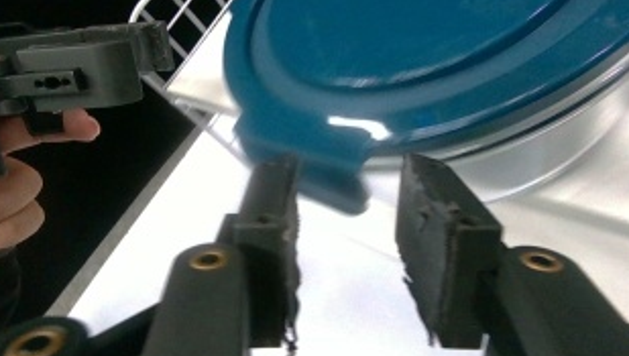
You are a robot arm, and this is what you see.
Q: For this image, determine the depth of the spot at pixel (558, 279).
1) 30 cm
2) 14 cm
3) 7 cm
A: 3
Q: Under 9.4 cm from the camera, the spot at pixel (123, 64)?
1) Yes
2) No
A: 2
Q: What is the distance between the spot at pixel (363, 348) and the spot at pixel (585, 306), measured point to point?
1) 127 cm
2) 32 cm
3) 64 cm
A: 2
Q: When you look at this photo, can you tell me which of the two, the spot at pixel (473, 218) or the spot at pixel (363, 348), is positioned farther away from the camera that took it?
1) the spot at pixel (473, 218)
2) the spot at pixel (363, 348)
A: 2
Q: Need to know how much deeper the spot at pixel (436, 175) is than the spot at pixel (585, 306).
1) 6 cm
2) 3 cm
3) 10 cm
A: 2
Q: what is distance of the spot at pixel (108, 88) to the camera
1) 34 cm
2) 16 cm
A: 2
